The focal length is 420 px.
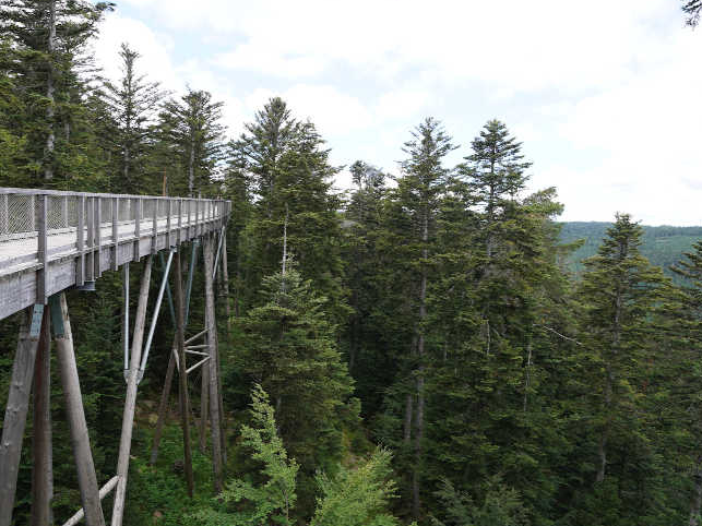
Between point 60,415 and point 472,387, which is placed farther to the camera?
point 472,387

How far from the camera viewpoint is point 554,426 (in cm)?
1732

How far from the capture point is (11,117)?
975 centimetres

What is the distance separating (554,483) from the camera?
673 inches

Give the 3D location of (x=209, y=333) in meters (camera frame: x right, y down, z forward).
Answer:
(-4.66, 2.28, 13.19)

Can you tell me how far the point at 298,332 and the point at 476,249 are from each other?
848cm

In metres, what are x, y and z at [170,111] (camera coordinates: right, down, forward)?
(-9.30, -7.73, 20.69)

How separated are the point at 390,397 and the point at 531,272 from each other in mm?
10955

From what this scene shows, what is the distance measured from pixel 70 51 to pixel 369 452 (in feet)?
66.5

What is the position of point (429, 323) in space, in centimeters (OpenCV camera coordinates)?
(296, 242, 1744)

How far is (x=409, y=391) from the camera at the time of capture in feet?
63.3

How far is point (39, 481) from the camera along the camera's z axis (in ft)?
15.3

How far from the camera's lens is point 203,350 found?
1547cm

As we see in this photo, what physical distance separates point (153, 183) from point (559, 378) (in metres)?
21.5

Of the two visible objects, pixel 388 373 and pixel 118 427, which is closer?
pixel 118 427

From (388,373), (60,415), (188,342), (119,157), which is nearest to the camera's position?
(60,415)

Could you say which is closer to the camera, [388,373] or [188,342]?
[188,342]

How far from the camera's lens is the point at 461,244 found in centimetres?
1931

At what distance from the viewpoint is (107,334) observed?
12.5m

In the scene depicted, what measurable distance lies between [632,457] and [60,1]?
2638 centimetres

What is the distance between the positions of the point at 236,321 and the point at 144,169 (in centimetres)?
1145

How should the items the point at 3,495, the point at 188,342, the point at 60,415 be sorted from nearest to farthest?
the point at 3,495 < the point at 60,415 < the point at 188,342

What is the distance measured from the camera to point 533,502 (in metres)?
16.8
